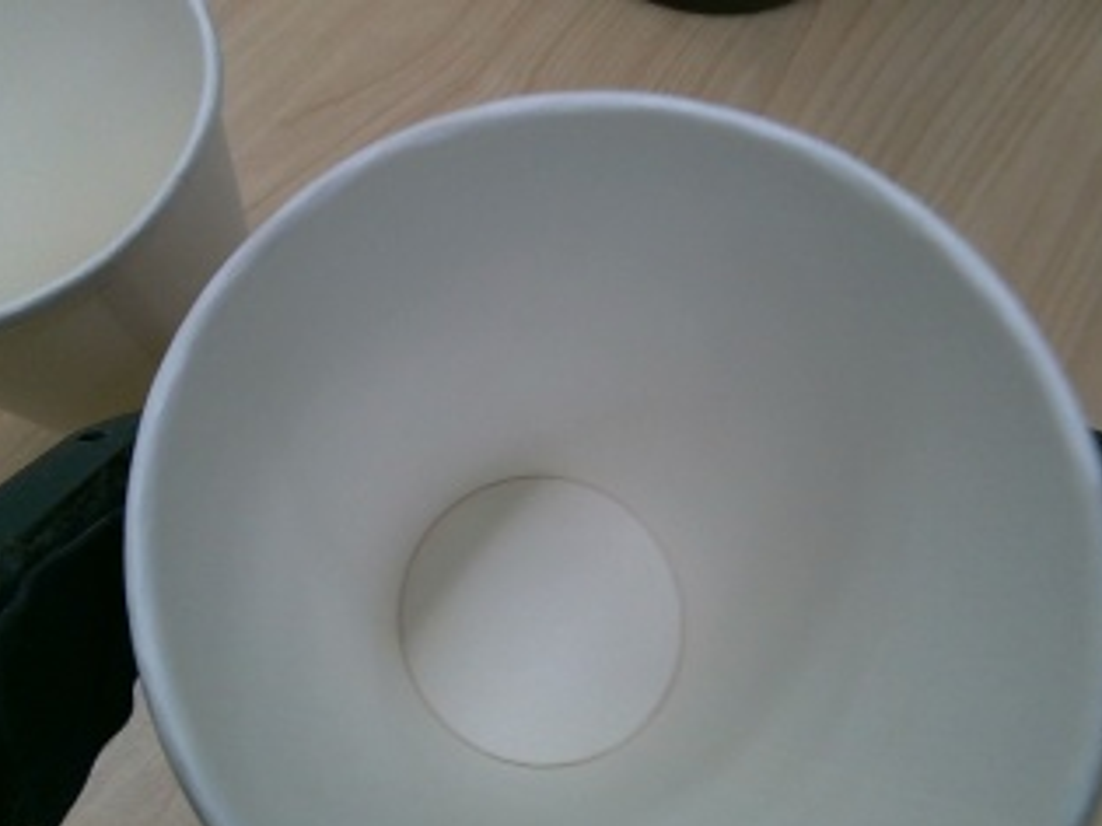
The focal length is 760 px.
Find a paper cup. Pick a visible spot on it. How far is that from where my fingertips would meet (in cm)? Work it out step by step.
Where the fingertips would meet: at (557, 470), depth ≈ 11.4 cm
Paper cup: at (624, 540), depth ≈ 13.0 cm
Forward = object depth - fingertip depth = 13.0 - 11.4 = 1.6 cm
Right of the fingertips ≈ 1.3 cm
Down from the fingertips ≈ 1.3 cm
Distance = sqrt(forward^2 + right^2 + down^2) = sqrt(1.6^2 + 1.3^2 + 1.3^2) = 2.4 cm
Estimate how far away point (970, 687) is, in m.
0.07
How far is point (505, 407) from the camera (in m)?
0.11
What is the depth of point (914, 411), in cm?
7.6
